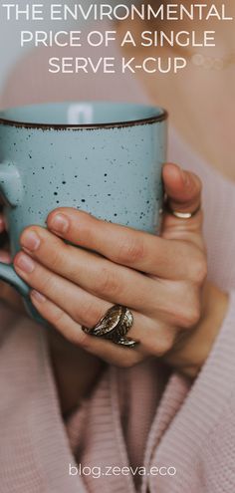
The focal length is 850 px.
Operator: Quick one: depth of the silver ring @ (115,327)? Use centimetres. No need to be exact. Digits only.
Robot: 41
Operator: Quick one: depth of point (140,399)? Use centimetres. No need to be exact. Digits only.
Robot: 52
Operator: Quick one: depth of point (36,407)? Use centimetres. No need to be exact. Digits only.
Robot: 49
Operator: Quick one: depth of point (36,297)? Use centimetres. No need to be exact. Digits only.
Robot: 41
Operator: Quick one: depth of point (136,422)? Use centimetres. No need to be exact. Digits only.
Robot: 51
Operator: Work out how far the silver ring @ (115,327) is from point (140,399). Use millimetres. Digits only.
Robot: 128
